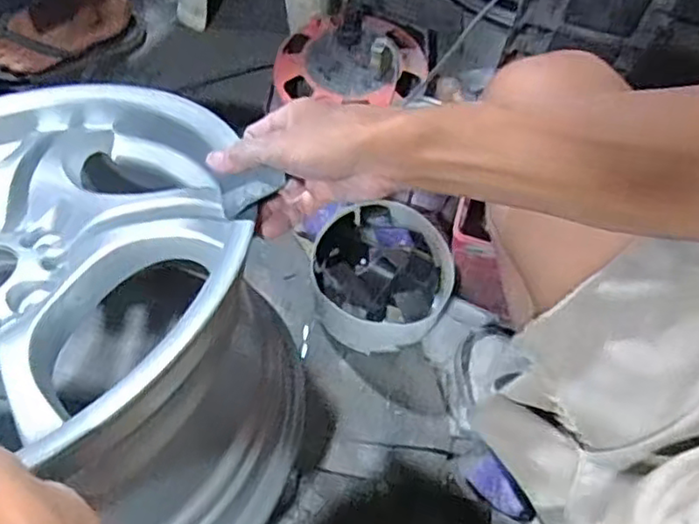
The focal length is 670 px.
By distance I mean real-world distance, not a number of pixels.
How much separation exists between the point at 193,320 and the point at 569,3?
0.475m

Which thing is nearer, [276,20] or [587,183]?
[587,183]

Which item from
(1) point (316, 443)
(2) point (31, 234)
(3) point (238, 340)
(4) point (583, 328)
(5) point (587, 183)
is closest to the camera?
(5) point (587, 183)

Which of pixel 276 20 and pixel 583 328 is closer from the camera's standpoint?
pixel 583 328

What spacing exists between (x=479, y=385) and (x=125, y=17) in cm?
69.5

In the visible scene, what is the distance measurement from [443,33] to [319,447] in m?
0.634

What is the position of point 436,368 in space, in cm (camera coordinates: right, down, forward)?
(9.8, 12.1, 76.8)

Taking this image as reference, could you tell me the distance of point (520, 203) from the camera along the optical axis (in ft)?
1.384

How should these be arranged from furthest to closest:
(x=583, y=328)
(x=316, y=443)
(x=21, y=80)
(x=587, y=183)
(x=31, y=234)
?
(x=21, y=80), (x=316, y=443), (x=31, y=234), (x=583, y=328), (x=587, y=183)

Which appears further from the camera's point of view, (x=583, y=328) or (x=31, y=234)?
(x=31, y=234)

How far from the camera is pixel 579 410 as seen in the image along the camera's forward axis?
1.554ft

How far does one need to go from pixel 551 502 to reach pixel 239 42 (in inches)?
29.45

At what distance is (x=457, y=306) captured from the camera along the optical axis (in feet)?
2.584

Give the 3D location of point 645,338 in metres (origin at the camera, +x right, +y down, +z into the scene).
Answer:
(0.184, 0.048, 0.434)

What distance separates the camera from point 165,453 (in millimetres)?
506

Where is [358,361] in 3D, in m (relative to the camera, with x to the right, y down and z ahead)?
(0.009, 0.113, 0.763)

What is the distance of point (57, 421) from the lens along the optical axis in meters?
0.389

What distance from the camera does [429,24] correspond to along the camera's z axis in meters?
1.020

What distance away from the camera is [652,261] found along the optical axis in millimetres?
418

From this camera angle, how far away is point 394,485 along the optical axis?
701 mm

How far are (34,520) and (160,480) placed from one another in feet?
0.759

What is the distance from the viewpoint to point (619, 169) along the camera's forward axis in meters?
0.387

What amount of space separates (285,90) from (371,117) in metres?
0.454
